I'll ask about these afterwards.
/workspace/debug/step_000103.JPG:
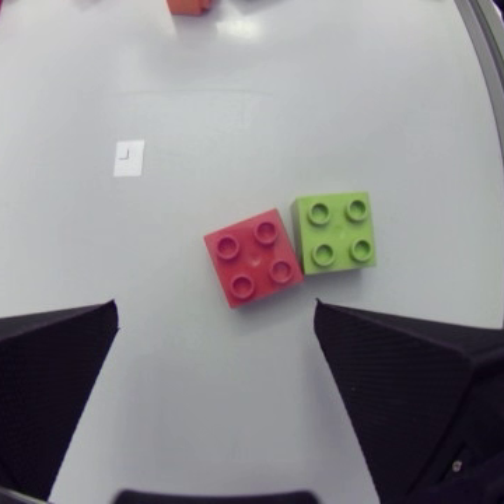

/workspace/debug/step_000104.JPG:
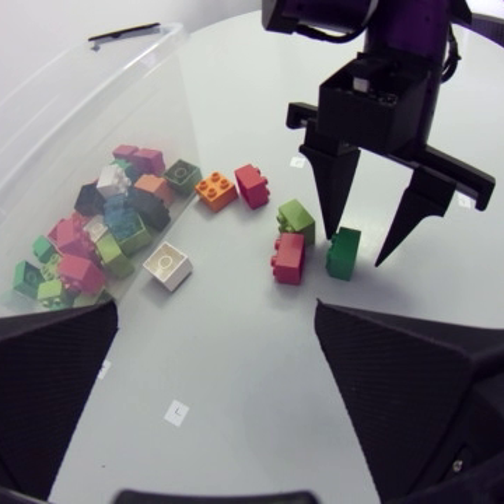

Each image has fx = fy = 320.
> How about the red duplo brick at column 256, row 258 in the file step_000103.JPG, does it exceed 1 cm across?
Yes
